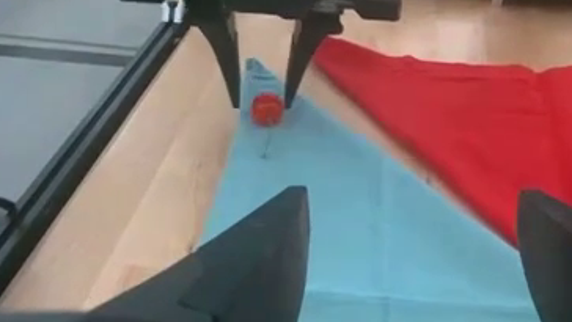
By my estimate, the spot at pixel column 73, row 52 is 201.3 cm from the camera.
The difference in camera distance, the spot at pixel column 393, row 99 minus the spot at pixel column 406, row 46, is -6.2 cm.
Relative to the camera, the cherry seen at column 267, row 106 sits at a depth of 37.9 cm.
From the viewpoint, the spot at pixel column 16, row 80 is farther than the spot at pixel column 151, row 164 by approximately 152.7 cm.
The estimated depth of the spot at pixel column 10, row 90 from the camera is 186.4 cm.
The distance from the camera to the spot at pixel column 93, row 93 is 181.5 cm.
